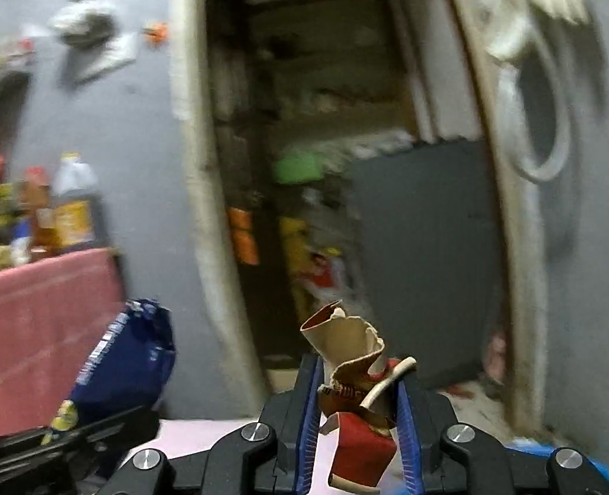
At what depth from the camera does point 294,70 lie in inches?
77.76

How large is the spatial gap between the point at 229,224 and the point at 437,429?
822mm

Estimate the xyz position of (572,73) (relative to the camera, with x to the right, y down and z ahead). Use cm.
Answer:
(54.7, -38.7, 54.0)

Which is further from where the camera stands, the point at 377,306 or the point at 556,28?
the point at 377,306

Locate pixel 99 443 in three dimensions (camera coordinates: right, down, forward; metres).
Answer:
(-0.096, 0.084, 0.126)

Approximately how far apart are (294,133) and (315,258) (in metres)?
0.752

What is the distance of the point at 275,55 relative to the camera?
1971 mm

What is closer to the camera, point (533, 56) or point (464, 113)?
point (533, 56)

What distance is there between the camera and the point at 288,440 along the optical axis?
0.254 feet

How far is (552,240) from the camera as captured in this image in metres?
0.699

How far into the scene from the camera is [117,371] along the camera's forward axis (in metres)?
0.154

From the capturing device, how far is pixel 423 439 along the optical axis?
0.238ft

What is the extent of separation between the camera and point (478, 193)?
3.576ft

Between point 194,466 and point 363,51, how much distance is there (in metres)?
2.237

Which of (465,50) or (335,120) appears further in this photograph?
(335,120)

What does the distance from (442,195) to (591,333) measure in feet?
2.081

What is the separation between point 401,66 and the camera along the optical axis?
1829mm

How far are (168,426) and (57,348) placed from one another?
11.46 inches

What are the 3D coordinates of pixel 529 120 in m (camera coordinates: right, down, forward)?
(0.499, -0.302, 0.669)

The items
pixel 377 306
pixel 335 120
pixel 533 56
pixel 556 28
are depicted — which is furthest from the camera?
pixel 335 120

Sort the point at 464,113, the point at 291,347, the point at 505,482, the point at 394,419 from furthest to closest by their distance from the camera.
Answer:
the point at 291,347 > the point at 464,113 > the point at 394,419 > the point at 505,482

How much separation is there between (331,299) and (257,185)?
2.065 feet

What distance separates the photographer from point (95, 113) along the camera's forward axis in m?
0.773
